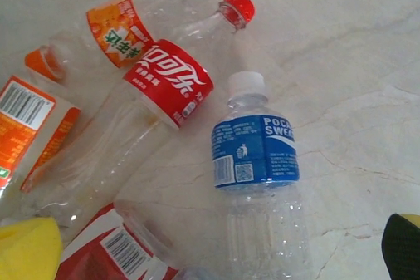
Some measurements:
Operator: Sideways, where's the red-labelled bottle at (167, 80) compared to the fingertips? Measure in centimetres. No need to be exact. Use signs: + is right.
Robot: -4
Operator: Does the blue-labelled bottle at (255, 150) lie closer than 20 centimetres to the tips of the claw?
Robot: yes
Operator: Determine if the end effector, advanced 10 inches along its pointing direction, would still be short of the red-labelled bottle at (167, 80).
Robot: no
